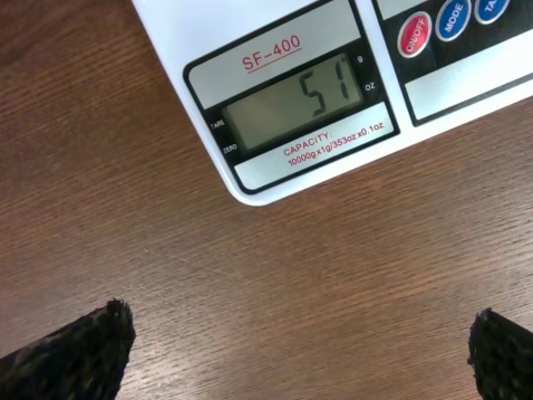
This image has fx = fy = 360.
Input: how much to move the arm left or right and up or down so it lines up with the scale at pixel x=287, y=132
Give it in m. Round it.
Output: 0.01m to the left, 0.03m up
Input: How far is it, along the gripper's heading, from the fingertips to the scale at pixel x=287, y=132 in m? Round it.
Output: 0.07m
